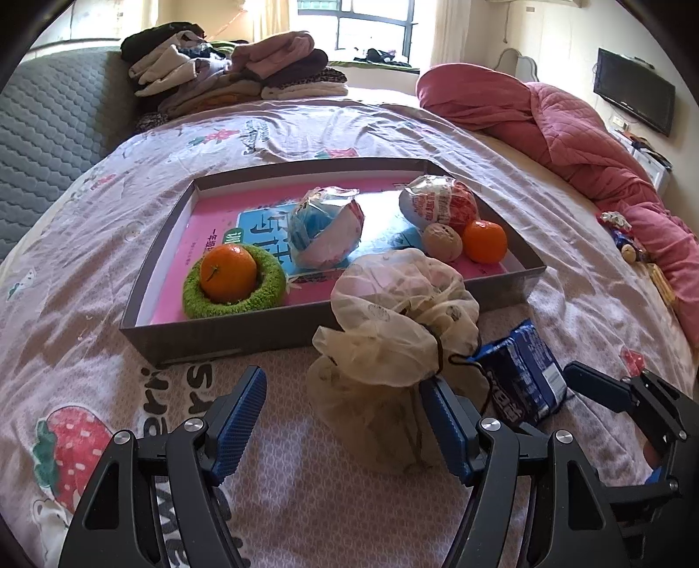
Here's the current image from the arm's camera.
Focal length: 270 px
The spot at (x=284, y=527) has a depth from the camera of 8.9 centimeters.
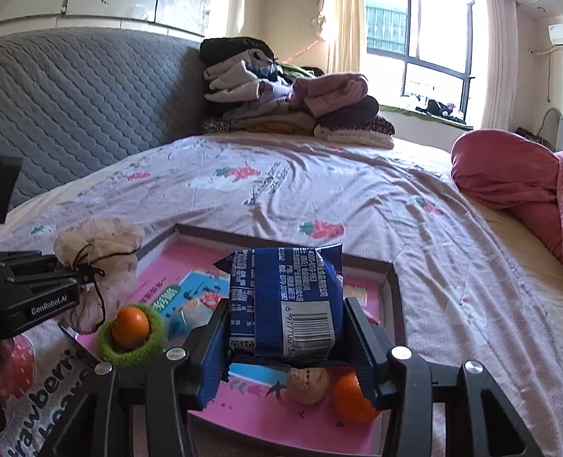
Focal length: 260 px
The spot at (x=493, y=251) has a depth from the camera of 32.8 centimeters.
